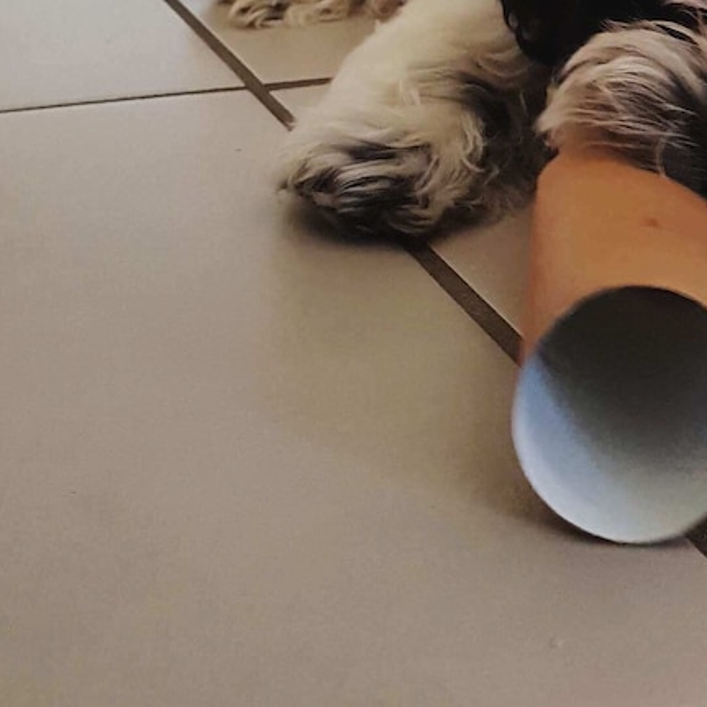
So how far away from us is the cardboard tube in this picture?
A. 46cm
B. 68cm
A
